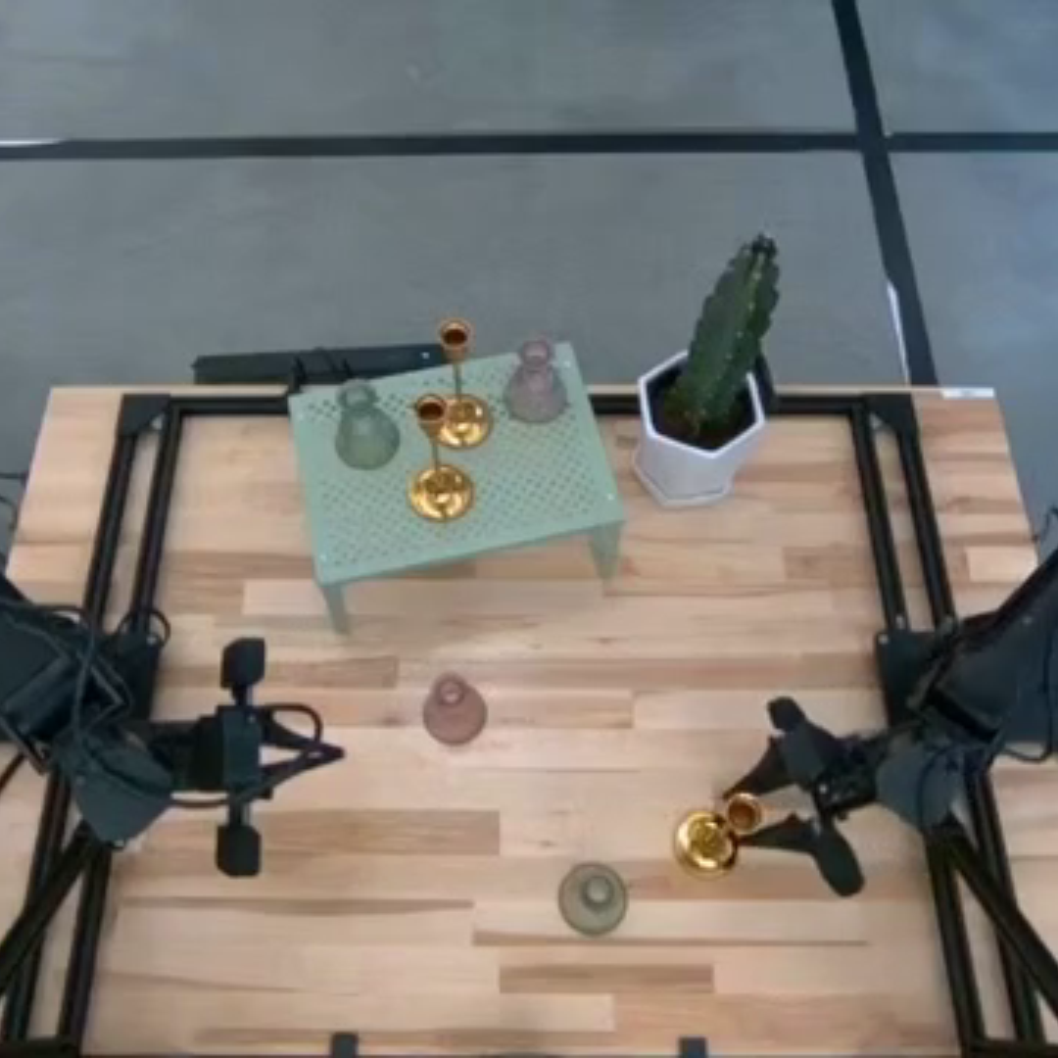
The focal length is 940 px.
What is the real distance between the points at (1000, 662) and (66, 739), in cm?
73.4
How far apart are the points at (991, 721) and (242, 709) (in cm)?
63.0
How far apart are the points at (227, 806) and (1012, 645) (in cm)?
65.6
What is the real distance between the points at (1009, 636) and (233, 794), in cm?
64.5
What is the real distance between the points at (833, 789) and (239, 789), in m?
0.490
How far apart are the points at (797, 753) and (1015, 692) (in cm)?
18.7
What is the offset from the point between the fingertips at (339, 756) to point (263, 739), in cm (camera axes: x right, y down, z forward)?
-5.3, -2.3, -3.9
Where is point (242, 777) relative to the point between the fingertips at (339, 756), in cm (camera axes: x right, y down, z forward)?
-6.7, 0.5, -4.6
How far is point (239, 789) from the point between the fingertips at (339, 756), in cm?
8.5
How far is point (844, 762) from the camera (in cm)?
83.6
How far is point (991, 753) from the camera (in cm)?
79.1
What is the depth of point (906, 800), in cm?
75.7
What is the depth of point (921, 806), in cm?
75.3
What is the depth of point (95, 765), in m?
0.622
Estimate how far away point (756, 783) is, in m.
0.911
